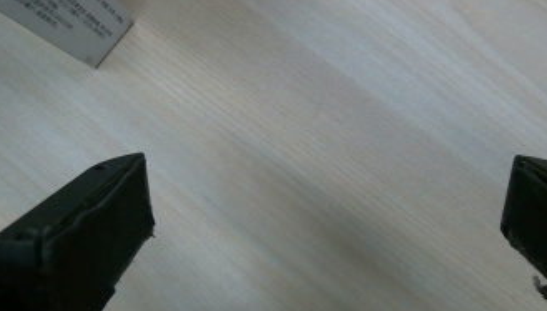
(1) what is distance of pixel [459, 60] to the camera
No need to be exact.
Solution: around 15 cm
(2) what depth is pixel [177, 64] at
No need to be exact.
Solution: around 16 cm
(3) camera to pixel [542, 82] distance pls
No need to be exact.
Solution: around 14 cm
(4) So how far is pixel [285, 303] from pixel [517, 130]? No need to be exact.
Solution: around 12 cm
(5) How far is pixel [177, 64] away from pixel [40, 147]? No need to be exact.
Solution: around 7 cm
